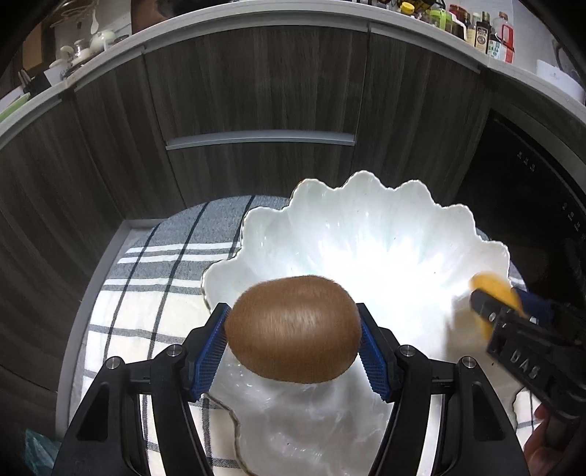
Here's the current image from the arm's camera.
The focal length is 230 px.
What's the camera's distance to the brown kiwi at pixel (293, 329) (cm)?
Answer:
Roughly 7.6 cm
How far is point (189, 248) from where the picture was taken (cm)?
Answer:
Roughly 24.5 cm
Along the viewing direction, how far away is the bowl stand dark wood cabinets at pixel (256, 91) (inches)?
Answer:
Roughly 18.7 in
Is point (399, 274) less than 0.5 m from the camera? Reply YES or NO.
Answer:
YES
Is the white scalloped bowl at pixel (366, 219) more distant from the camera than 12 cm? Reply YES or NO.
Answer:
YES
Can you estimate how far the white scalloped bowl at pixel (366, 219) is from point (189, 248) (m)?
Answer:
Roughly 0.200 m
